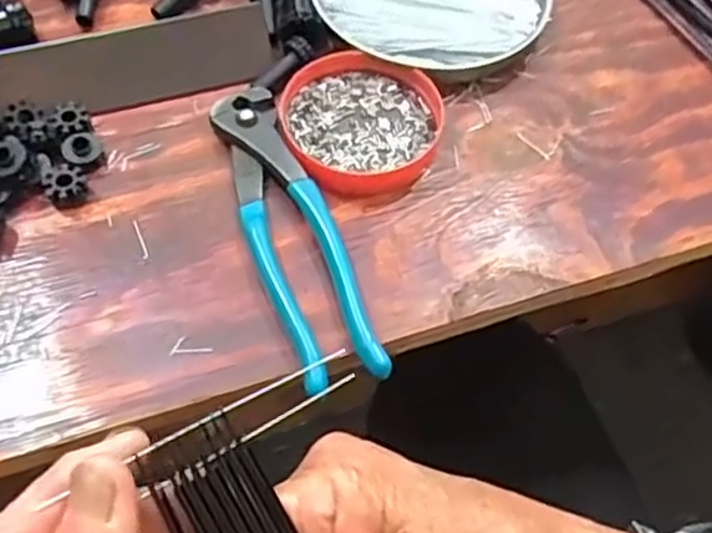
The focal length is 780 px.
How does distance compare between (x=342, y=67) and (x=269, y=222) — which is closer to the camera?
(x=269, y=222)

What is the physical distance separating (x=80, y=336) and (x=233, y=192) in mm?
97

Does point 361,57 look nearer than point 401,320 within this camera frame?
No

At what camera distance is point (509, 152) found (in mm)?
400

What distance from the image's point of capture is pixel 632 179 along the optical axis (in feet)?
1.288

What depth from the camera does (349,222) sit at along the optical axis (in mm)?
367

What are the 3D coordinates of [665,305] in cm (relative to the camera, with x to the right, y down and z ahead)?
(47.5, 6.0, 119.3)

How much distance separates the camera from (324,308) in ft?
1.128

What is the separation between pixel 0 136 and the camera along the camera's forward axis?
37.0 cm

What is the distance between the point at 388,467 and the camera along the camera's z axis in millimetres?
243

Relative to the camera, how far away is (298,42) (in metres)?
0.407

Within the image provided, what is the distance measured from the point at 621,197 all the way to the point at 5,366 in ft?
0.973

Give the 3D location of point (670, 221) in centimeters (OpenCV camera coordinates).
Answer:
(15.3, -2.2, 37.8)

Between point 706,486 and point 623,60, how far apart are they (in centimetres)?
90.0

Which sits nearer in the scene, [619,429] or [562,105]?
[562,105]

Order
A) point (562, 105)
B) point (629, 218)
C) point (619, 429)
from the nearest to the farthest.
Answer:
point (629, 218)
point (562, 105)
point (619, 429)

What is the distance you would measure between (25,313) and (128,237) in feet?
0.184

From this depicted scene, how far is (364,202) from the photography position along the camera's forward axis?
0.372 meters

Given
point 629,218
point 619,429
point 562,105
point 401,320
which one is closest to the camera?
point 401,320

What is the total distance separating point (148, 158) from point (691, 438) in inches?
40.83

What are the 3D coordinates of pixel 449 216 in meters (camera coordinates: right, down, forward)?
(0.046, -0.024, 0.376)

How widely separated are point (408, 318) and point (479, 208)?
7.4 centimetres

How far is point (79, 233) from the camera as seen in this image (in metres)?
0.361
